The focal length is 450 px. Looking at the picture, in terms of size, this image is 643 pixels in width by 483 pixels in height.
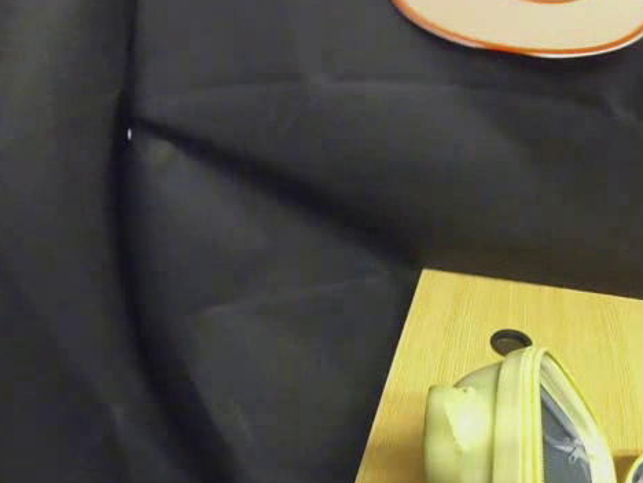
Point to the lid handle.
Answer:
(444,457)

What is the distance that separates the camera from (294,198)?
0.63 meters

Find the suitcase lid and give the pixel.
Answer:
(522, 428)

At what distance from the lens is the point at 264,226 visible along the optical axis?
0.66 meters

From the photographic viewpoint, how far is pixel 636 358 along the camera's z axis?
46.4 centimetres

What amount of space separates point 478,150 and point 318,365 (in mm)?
487

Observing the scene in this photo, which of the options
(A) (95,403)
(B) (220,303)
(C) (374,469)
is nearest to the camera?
(C) (374,469)

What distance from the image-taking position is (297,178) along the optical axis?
595 mm

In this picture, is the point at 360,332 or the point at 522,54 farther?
the point at 360,332

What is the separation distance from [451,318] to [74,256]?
524 mm

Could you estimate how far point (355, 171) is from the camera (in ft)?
1.86

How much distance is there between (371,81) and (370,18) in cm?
8.5

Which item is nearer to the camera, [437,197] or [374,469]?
[374,469]

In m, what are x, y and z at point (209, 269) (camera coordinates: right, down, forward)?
(-0.175, 0.042, 0.667)

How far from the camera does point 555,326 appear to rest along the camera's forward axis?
1.787 ft

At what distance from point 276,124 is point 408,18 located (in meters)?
0.21

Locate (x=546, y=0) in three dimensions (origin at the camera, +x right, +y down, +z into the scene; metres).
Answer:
(0.188, -0.281, 0.331)

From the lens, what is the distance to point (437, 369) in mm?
506

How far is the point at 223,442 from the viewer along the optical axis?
2.518 feet
